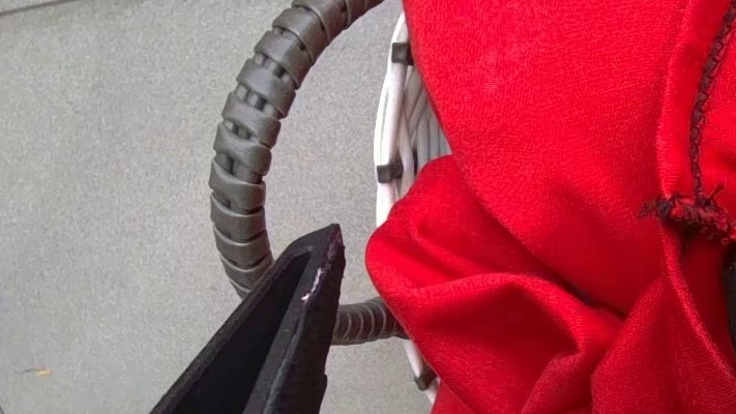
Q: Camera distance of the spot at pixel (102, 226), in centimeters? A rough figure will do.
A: Roughly 68 cm
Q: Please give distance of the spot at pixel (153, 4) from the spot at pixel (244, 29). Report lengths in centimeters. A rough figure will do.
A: Roughly 8 cm
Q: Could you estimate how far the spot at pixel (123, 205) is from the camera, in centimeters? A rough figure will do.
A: Roughly 67 cm
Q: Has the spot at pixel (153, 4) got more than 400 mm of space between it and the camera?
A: Yes
